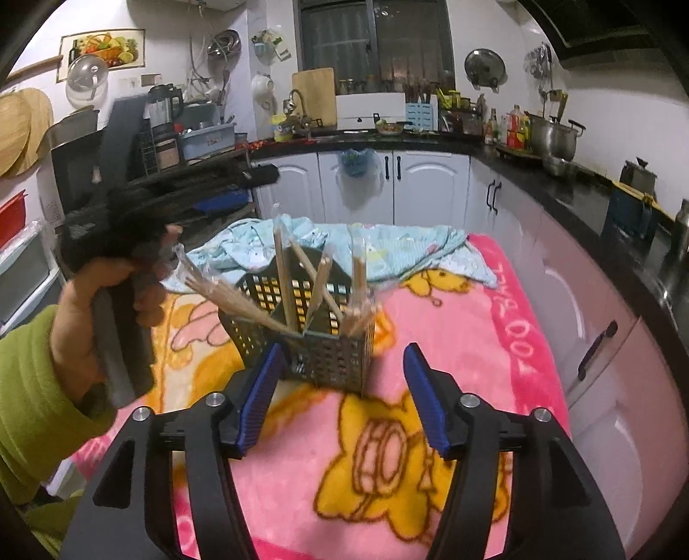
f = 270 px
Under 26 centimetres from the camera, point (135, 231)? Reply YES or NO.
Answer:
YES
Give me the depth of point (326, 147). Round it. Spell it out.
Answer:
one hundred thirty centimetres
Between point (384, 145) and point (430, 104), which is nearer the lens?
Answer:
point (384, 145)
